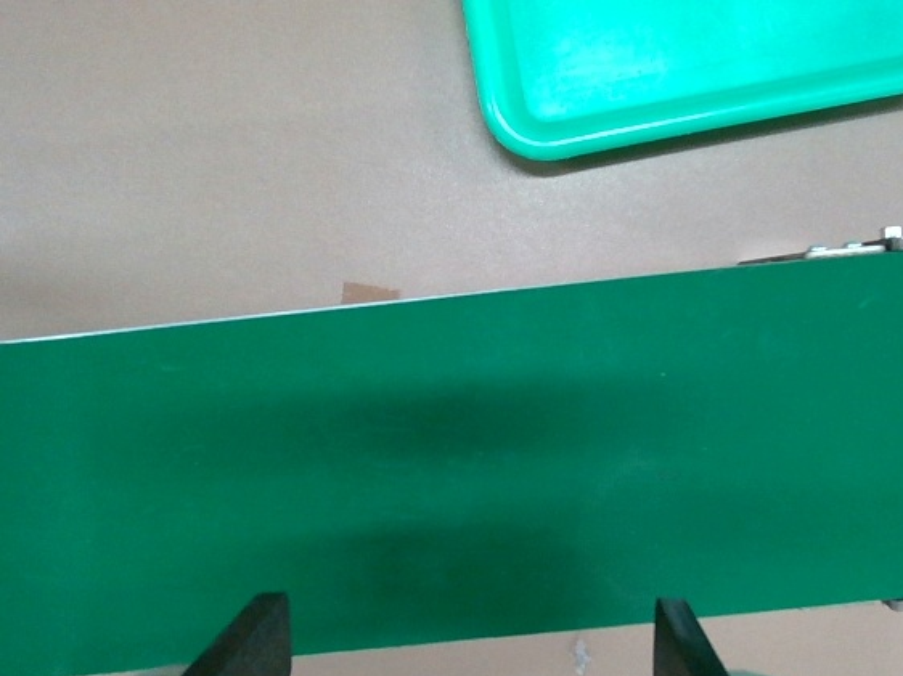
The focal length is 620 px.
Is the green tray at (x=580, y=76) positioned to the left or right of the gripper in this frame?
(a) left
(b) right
(b)
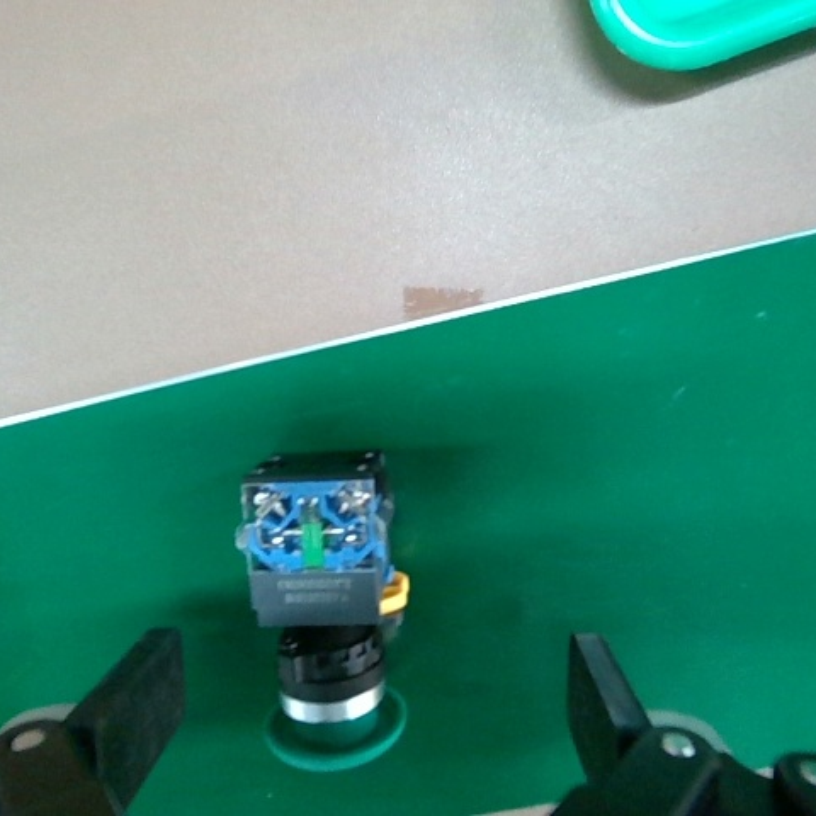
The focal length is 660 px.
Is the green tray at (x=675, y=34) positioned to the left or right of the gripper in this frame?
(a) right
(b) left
(a)
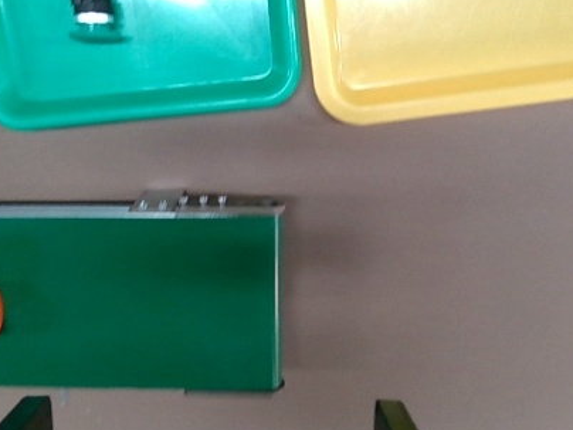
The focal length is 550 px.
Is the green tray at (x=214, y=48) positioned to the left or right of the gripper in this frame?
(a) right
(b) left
(b)
